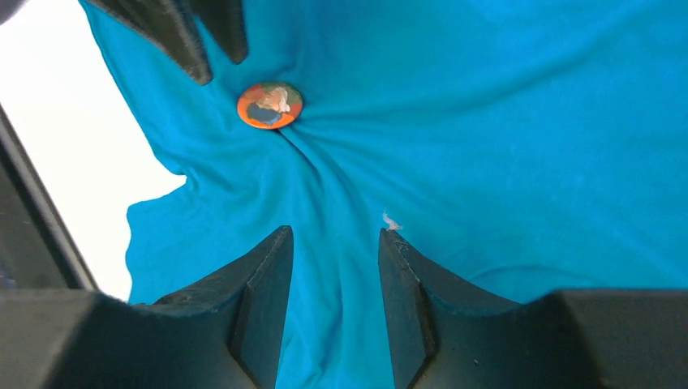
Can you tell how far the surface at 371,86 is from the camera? The depth is 23.0 centimeters.
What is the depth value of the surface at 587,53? The surface at 587,53 sits about 19.4 centimeters away.
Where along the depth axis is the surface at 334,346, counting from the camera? Somewhere near 23.6 centimeters.
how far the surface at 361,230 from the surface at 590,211 approx 13.2 centimeters
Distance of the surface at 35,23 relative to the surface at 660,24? Just about 47.5 centimeters.
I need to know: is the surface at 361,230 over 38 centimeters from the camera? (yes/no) No.
